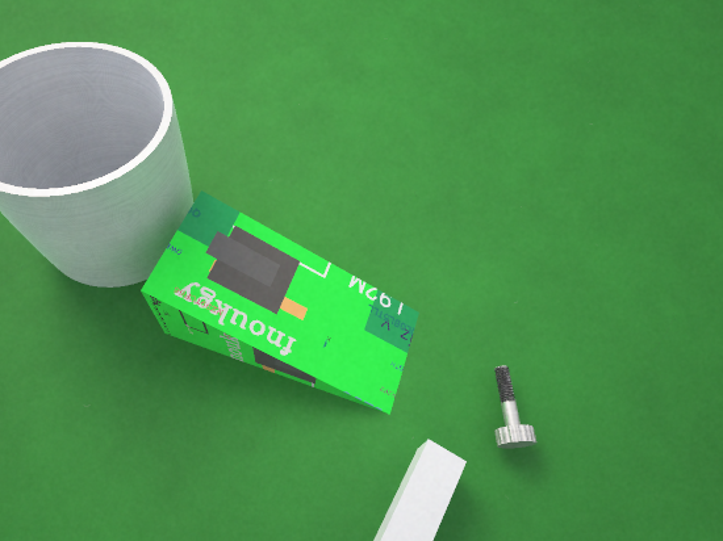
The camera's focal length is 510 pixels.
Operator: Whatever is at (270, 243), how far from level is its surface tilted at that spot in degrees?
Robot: 22°
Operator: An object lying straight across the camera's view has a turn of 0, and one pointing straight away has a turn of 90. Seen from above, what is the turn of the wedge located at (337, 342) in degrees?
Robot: 17°
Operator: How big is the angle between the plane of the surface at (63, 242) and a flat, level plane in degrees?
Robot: 88°
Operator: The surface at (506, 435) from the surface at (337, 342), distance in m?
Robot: 0.096m
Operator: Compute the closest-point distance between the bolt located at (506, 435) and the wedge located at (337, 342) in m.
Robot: 0.047m
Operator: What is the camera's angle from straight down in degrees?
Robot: 30°
